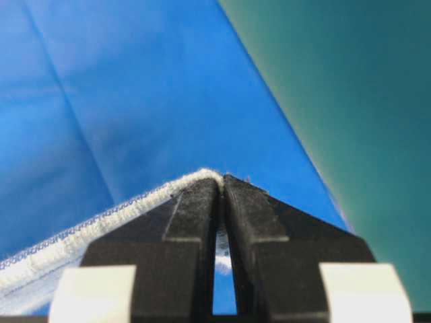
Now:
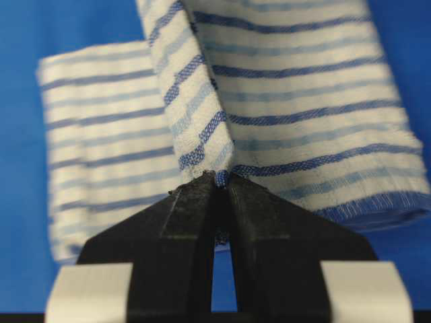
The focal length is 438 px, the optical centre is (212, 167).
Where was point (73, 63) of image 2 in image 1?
out of view
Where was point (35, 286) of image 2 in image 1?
out of view
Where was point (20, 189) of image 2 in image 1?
out of view
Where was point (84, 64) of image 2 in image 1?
out of view
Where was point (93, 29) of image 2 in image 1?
out of view
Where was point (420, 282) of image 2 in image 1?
out of view
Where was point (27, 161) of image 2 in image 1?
out of view
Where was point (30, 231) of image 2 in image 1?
out of view
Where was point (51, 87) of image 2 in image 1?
out of view
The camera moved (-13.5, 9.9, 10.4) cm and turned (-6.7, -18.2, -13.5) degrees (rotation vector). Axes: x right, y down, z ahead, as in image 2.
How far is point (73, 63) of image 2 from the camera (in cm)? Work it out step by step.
Same point in image 1: out of view, so can't triangulate
Depth ≈ 27.4 cm
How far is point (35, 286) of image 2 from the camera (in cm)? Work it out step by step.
Same point in image 1: out of view, so can't triangulate
Depth ≈ 24.2 cm
